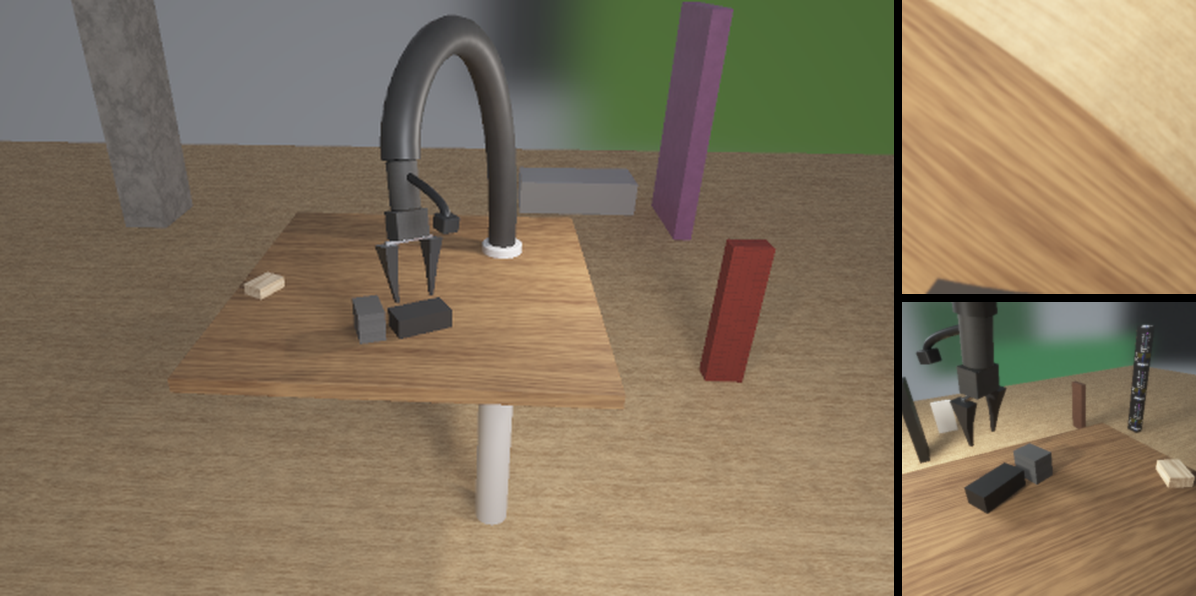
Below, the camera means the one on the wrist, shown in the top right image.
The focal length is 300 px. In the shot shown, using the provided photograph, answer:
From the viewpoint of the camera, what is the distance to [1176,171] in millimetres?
1092

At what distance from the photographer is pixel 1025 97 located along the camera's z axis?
238 millimetres

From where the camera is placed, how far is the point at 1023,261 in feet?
0.76

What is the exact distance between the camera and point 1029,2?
1.08 meters

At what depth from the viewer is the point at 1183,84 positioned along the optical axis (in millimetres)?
1111

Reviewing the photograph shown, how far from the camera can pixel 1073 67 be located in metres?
1.08

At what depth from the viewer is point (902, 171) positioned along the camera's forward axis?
0.749 feet

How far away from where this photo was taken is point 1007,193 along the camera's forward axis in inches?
9.20

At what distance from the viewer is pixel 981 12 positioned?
1.07m
